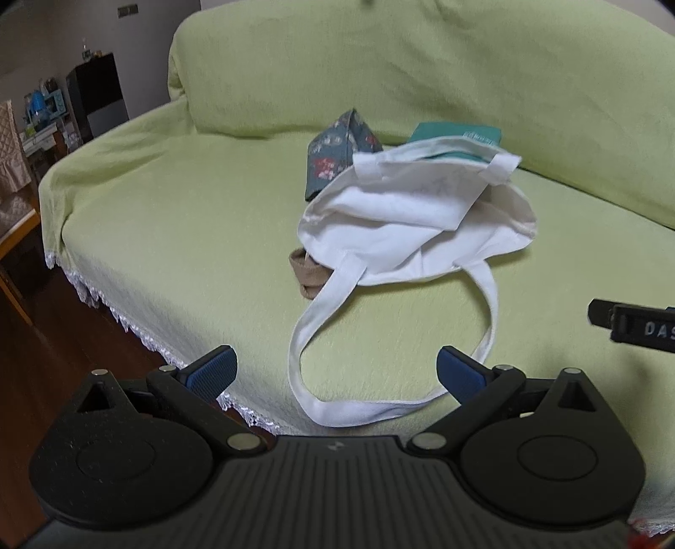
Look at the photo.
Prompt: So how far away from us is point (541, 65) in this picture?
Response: Point (541, 65) sits about 36.0 cm away.

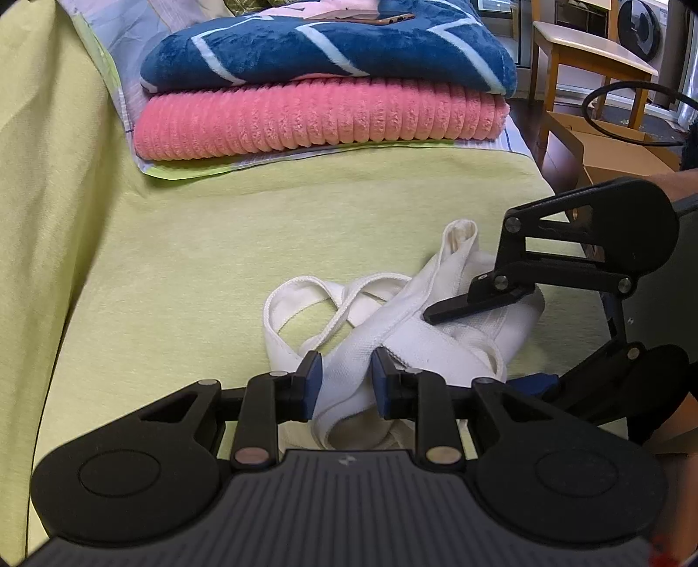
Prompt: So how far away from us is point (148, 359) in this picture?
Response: Point (148, 359) sits about 22.5 cm away.

